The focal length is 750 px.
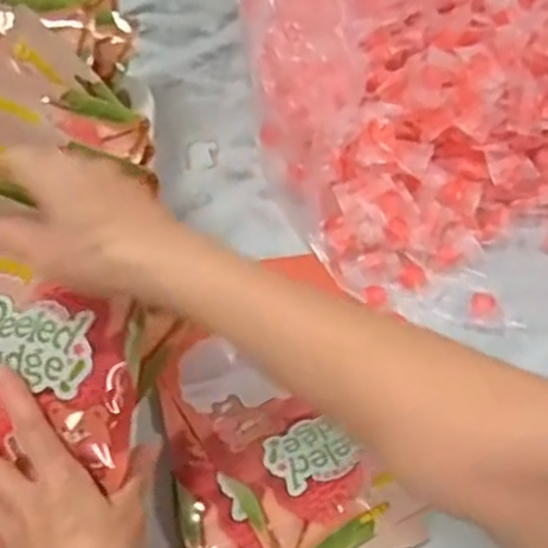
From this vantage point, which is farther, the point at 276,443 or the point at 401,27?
the point at 401,27

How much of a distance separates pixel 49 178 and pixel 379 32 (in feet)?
1.509

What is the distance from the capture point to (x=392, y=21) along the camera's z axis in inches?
29.71

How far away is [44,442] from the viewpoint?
1.440 feet

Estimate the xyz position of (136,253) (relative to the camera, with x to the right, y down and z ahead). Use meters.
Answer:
(-0.061, -0.008, 0.345)

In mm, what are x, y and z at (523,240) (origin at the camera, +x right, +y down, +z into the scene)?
(227, -30, 672)

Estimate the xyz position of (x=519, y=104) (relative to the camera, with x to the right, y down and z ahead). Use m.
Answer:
(0.217, -0.149, 0.665)

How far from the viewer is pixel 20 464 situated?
0.455 metres

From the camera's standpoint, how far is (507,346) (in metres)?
0.595

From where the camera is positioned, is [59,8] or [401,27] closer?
[59,8]

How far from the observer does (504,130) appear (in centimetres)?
66.4

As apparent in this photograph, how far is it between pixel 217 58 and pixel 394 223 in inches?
13.28

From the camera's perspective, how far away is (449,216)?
649 mm

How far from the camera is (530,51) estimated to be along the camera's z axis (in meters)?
0.660

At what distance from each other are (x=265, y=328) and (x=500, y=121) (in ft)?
1.381

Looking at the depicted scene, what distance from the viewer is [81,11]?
2.109ft

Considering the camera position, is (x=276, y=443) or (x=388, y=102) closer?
(x=276, y=443)

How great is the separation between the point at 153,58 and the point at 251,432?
49.8cm

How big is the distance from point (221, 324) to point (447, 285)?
0.348 metres

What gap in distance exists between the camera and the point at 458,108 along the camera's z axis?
656 millimetres

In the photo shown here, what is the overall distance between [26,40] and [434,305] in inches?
14.85

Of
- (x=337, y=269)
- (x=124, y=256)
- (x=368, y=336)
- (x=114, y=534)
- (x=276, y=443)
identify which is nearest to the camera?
(x=368, y=336)

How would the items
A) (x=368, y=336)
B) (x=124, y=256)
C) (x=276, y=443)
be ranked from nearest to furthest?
(x=368, y=336) < (x=124, y=256) < (x=276, y=443)
